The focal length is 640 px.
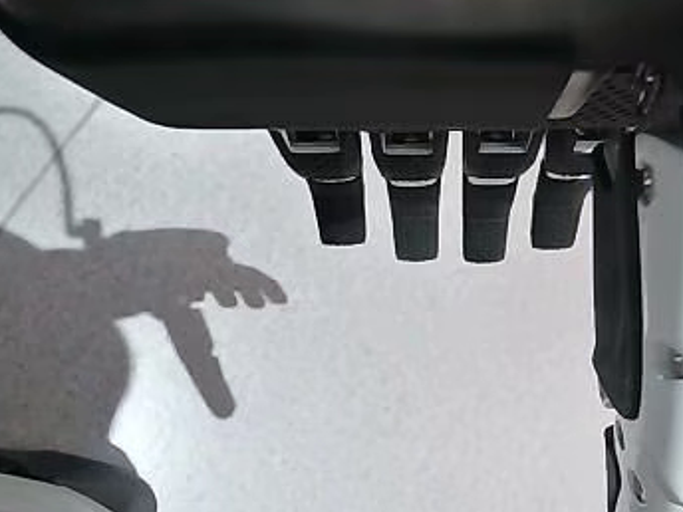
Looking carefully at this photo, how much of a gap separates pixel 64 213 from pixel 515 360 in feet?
1.525

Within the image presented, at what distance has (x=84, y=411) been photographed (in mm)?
571

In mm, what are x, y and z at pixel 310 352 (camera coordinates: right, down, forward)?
(-31, 96, 639)

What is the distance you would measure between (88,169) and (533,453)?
53.2 centimetres

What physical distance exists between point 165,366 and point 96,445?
0.082m

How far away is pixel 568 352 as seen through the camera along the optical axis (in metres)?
0.743

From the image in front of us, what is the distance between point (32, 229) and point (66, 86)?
0.404 feet

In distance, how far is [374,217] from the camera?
0.683m

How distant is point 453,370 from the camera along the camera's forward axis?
2.257 ft

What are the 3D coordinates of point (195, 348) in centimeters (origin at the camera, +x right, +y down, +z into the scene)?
(-12.9, 8.5, 60.5)

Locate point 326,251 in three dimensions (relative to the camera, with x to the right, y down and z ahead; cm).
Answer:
(-1.5, -0.3, 65.7)

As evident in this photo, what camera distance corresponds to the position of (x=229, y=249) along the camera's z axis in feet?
2.056

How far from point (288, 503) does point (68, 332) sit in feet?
0.797

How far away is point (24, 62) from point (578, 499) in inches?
27.79

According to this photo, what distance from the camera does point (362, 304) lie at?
0.662m

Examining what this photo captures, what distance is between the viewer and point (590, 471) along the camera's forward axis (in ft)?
2.407

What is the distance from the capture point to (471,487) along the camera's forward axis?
2.226 ft

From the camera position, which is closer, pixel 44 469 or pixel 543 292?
pixel 44 469

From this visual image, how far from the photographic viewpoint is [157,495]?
58.1cm
